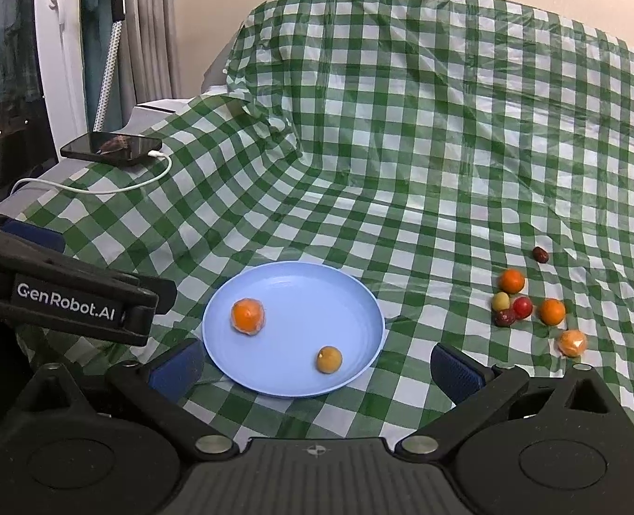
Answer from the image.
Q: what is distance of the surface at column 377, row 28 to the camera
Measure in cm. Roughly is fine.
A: Somewhere near 59 cm.
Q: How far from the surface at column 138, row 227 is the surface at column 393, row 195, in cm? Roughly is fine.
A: Around 45 cm.
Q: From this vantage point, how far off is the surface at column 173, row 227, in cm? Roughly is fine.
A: Approximately 43 cm.
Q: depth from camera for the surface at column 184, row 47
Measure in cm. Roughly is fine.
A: About 93 cm from the camera.
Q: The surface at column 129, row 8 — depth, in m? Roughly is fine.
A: Roughly 0.60 m from the viewpoint.
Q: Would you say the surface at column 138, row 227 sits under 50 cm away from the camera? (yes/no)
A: yes
